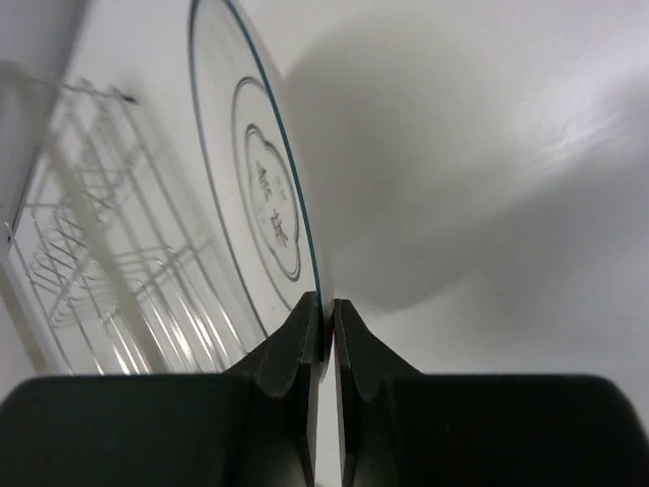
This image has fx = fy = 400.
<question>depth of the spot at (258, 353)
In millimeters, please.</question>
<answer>Approximately 91 millimeters</answer>
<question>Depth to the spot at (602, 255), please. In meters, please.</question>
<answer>Approximately 0.197 meters</answer>
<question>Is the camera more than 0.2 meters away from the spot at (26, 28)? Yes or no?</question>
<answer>Yes</answer>
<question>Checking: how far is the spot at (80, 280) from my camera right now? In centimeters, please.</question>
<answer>Approximately 62.9 centimeters</answer>
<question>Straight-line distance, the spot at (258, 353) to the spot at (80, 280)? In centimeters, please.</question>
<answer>Approximately 66.1 centimeters</answer>
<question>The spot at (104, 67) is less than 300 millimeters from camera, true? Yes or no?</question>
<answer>No</answer>
